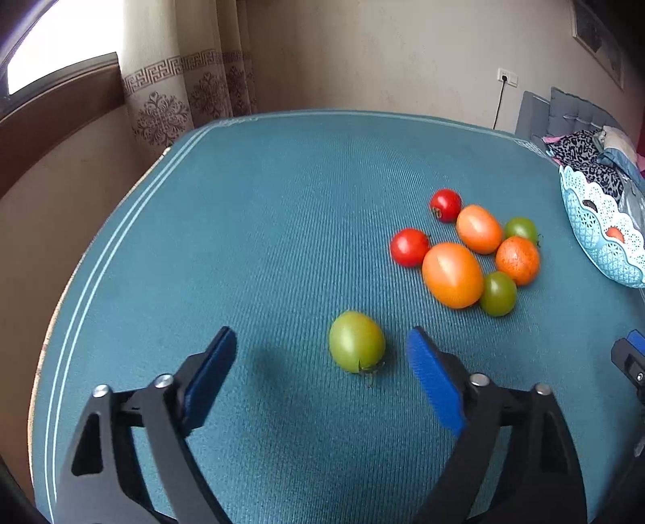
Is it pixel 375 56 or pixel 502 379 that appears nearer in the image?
pixel 502 379

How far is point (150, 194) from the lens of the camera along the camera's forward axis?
0.231m

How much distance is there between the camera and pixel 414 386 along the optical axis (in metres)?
0.115

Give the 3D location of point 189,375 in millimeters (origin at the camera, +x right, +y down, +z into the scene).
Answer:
(-44, 38, 70)

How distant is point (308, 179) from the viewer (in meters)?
0.233

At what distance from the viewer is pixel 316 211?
201mm

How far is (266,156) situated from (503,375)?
0.999ft

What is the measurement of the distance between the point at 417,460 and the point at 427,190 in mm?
227

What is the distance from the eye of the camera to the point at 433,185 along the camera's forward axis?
23.4 centimetres

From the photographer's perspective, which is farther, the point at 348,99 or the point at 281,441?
the point at 348,99

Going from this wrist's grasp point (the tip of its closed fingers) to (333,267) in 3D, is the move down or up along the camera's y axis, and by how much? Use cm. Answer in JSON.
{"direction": "up", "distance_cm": 3.3}

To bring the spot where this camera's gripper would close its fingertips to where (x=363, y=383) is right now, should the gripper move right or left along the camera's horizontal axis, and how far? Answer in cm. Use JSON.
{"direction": "right", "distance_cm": 2.3}

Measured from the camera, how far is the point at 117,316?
0.452 ft

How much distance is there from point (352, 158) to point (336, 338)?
218 millimetres

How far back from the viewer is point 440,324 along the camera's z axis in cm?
13.7

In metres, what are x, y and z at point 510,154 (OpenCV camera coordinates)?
(0.347, -0.199, 0.319)

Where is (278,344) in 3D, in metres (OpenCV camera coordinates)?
(-0.023, 0.044, 0.131)

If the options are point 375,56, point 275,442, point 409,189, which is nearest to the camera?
point 275,442

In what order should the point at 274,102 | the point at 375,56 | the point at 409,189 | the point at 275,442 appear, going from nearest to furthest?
the point at 275,442 < the point at 409,189 < the point at 375,56 < the point at 274,102

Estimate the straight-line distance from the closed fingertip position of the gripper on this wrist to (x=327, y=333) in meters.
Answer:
0.009

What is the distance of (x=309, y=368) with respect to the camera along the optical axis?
0.123 metres

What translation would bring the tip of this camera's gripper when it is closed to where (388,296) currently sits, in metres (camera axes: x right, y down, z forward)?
(0.043, -0.014, 0.020)

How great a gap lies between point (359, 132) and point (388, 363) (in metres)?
0.313

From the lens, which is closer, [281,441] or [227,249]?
[281,441]

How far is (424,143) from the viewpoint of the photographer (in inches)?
12.14

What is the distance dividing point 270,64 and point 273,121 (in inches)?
41.28

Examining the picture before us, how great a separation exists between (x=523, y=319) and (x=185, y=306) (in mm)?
239
